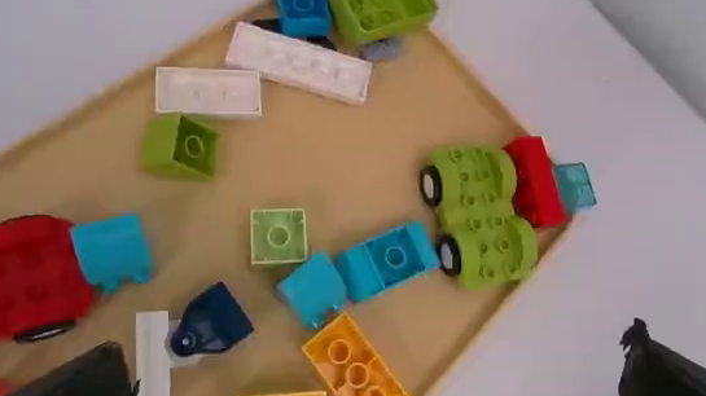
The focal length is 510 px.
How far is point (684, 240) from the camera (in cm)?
40.6
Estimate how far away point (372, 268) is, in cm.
30.4
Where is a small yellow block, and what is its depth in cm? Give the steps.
Position in the image: (340, 351)
Opposite edges: (335, 394), (381, 360)
Apparent size = √((381 − 335)² + (394 − 360)²) = 57 px
Real size ≈ 3.2 cm
Distance = focal length × real size / apparent size = 510 × 3.2 / 57 = 28.6 cm
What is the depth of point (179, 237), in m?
0.301
